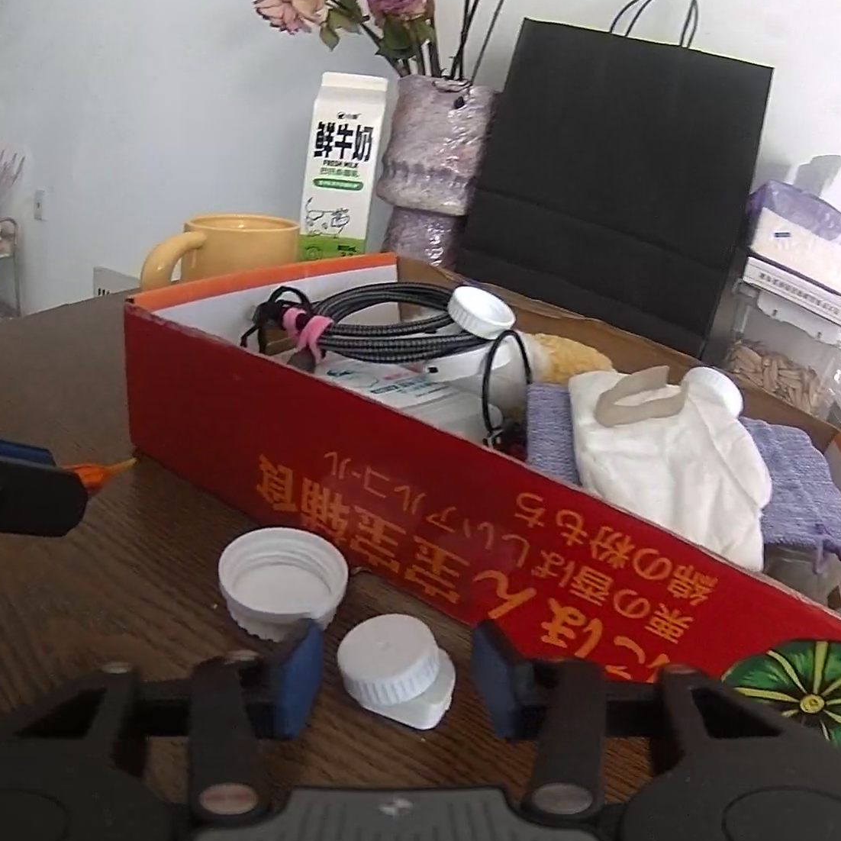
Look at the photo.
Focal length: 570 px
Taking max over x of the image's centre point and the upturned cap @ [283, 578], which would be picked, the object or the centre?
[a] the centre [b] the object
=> [a]
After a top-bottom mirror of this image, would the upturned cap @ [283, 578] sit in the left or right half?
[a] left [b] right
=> [a]
